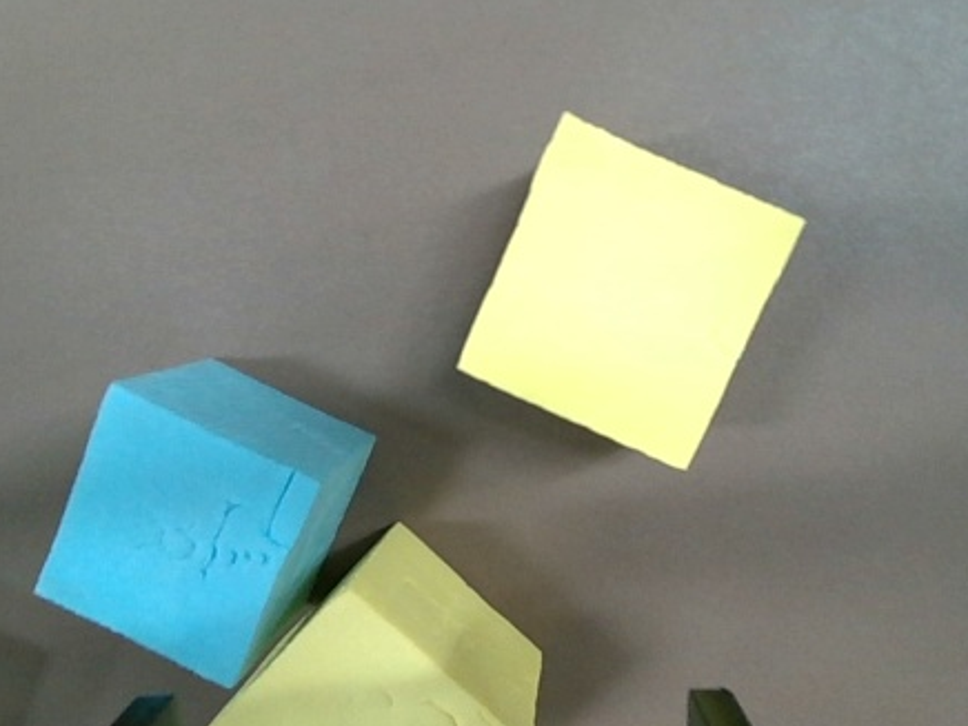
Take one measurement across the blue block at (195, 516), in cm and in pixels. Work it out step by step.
True span ≈ 8.1 cm
Opposite edges: (136, 643), (259, 382)
Span in the image = √((259 − 136)² + (643 − 382)²) = 289 px
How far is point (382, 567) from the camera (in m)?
0.238
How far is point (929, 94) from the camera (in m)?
0.238
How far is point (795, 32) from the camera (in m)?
0.239
